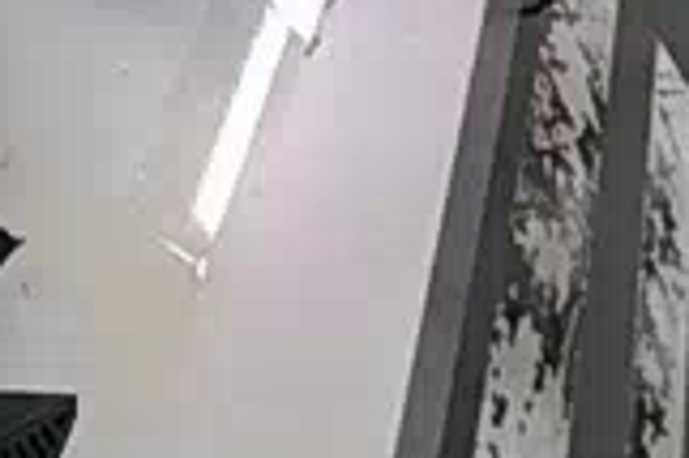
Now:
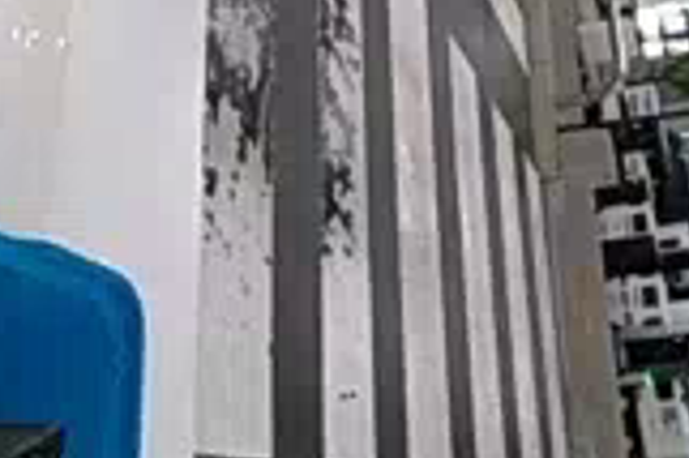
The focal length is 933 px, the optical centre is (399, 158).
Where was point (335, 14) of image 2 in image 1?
[662, 236]
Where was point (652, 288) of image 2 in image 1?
out of view
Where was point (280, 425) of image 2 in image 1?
out of view
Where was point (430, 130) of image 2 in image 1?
out of view
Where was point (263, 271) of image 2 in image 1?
out of view
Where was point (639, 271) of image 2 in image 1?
out of view
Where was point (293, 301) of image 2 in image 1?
out of view
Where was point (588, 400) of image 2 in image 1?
out of view
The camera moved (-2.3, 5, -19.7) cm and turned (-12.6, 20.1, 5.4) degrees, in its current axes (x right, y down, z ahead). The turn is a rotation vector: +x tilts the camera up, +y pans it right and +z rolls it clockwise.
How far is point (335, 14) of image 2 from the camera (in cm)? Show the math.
In image 1: (662, 236)
Lens distortion: small
With the camera's turn undone = (662, 236) rotated by (12.6, -20.1, -5.4) degrees = (324, 20)
Shift in x = 324 - 335 = -11 px
Pixels from centre = 324 - 399 = -75 px
Depth = (focal length * move right - pixels from centre * move ahead) / shift = (933 * (-2.3) - (-75) * (-19.7)) / (-11) = (-2145.9 - 1477.5) / (-11) = -3623.4 / (-11) = 329.4 cm
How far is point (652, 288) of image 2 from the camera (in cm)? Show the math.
In image 1: out of view, so can't triangulate
Depth: about 927.5 cm
